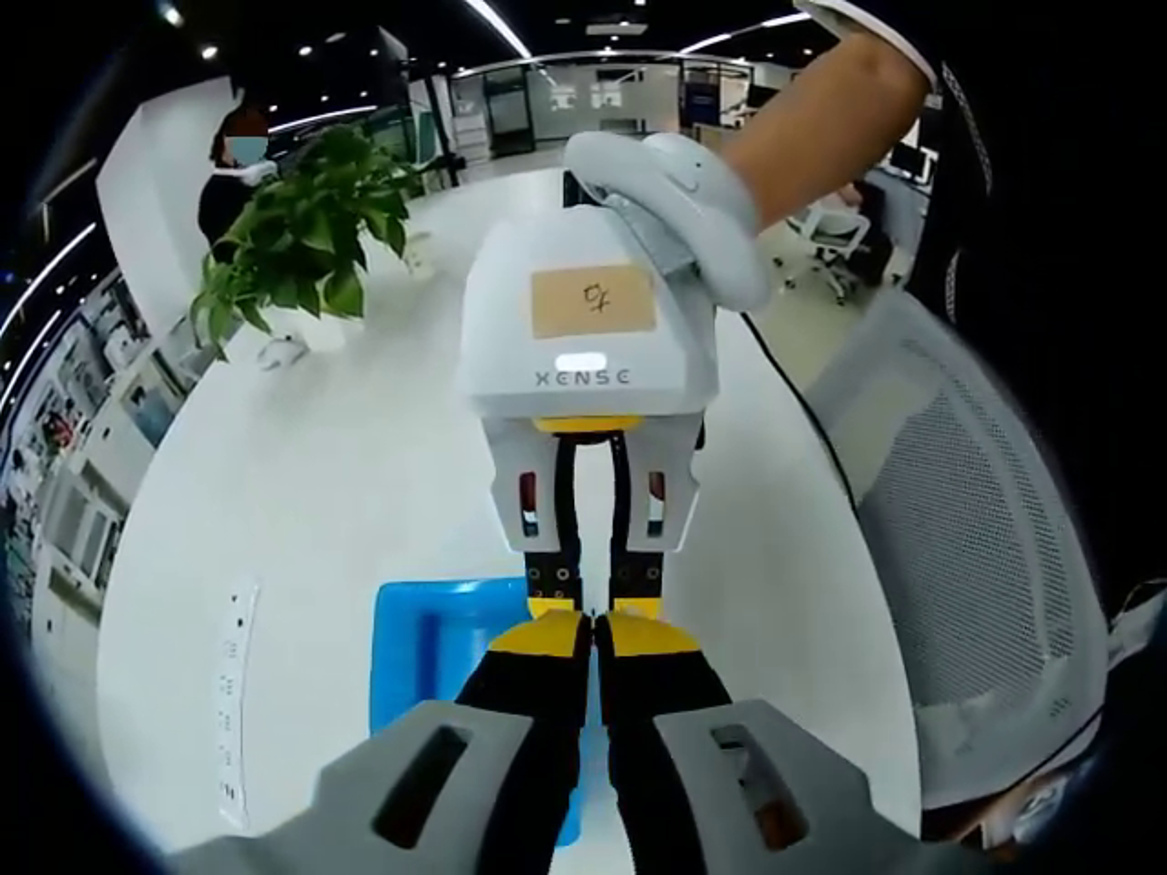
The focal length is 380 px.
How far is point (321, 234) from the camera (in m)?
0.312
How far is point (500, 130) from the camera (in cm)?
426.9
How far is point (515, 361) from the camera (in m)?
0.079
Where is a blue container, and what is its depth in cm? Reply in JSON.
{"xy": [434, 629], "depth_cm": 24.1}
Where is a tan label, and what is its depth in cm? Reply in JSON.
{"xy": [577, 301], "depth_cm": 7.7}
